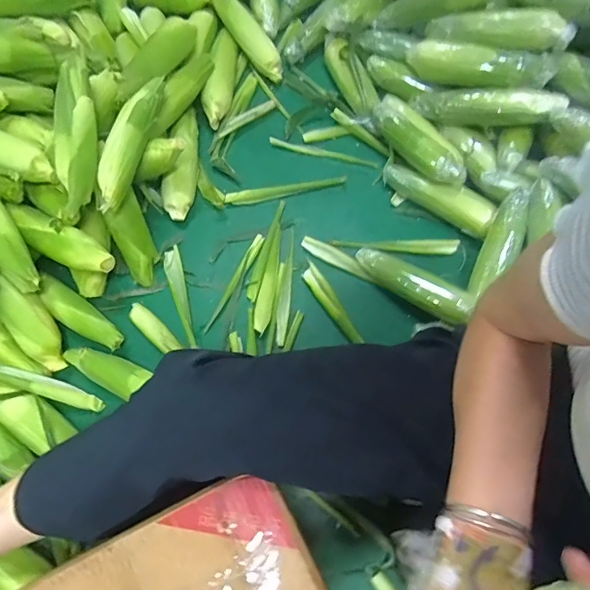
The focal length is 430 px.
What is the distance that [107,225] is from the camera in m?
0.68

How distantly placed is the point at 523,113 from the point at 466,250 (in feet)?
0.74

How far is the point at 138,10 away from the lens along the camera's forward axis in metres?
0.87

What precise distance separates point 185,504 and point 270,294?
343mm

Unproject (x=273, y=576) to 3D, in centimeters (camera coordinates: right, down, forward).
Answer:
(-2.1, 27.2, 41.5)

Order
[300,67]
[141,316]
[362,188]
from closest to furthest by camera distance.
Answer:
[141,316], [362,188], [300,67]

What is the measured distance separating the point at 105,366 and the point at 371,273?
0.43 metres

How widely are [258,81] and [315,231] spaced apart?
31.3 cm

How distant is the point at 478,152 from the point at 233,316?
1.635 ft

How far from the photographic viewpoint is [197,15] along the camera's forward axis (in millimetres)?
770

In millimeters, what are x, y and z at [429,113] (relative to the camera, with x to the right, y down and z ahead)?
(232, -313, 739)

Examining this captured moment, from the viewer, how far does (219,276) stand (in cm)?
71.8

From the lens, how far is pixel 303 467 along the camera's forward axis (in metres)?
0.43

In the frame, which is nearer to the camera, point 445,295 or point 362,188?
point 445,295

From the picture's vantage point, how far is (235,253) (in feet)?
2.40

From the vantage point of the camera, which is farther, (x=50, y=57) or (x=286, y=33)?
(x=286, y=33)

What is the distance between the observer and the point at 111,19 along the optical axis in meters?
0.81

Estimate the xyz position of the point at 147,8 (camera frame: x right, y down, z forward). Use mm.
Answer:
(-288, -559, 838)

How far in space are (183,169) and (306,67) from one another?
32.8 centimetres

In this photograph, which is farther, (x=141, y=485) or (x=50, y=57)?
(x=50, y=57)

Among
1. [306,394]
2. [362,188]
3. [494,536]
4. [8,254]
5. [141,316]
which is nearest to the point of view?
[494,536]

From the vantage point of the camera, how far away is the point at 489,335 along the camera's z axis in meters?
0.37

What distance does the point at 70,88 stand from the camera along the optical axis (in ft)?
1.97
